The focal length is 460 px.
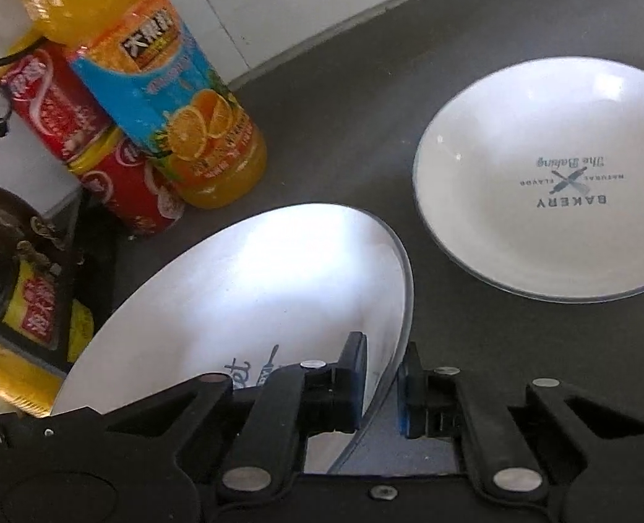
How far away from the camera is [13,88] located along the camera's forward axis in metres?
0.25

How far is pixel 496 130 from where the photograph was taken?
0.849ft

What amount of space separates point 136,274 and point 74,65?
176mm

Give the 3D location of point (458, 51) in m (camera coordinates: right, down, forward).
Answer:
(0.109, -0.174, 0.339)

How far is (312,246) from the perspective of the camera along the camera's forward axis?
199mm

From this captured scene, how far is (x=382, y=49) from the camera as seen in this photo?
0.36 metres

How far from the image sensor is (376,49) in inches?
14.03

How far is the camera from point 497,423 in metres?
0.07

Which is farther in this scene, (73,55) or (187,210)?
(187,210)

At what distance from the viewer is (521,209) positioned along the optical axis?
232 mm

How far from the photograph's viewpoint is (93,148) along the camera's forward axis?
30.5 centimetres

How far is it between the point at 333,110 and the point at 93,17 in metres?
0.21

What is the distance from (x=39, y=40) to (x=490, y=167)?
315mm

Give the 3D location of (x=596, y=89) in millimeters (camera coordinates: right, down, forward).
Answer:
(167, -106, 231)

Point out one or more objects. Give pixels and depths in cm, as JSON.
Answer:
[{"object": "orange juice bottle", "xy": [146, 74], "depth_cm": 25.3}, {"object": "plate", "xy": [259, 297], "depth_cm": 21.3}]

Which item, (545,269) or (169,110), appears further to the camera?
(169,110)

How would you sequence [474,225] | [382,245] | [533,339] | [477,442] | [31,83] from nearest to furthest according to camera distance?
[477,442] → [382,245] → [533,339] → [474,225] → [31,83]

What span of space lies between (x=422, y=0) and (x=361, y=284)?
0.926ft
